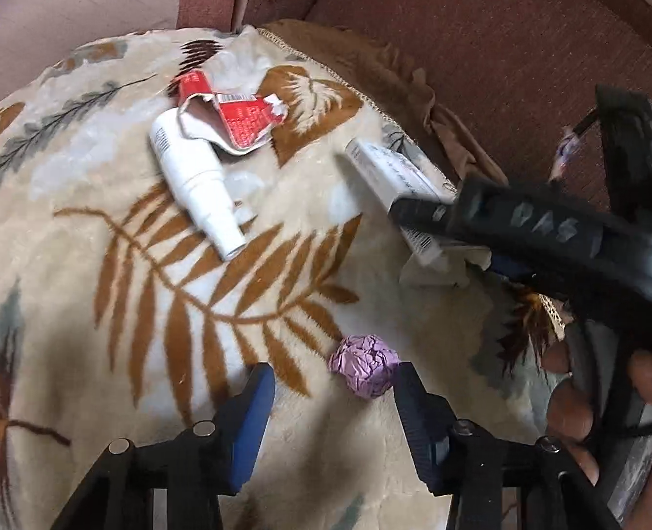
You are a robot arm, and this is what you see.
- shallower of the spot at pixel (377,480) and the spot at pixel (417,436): The spot at pixel (417,436).
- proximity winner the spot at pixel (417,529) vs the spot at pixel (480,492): The spot at pixel (480,492).
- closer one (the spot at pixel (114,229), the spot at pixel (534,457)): The spot at pixel (534,457).
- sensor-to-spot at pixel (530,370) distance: 160 millimetres.
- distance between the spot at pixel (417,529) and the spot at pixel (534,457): 79 millimetres.
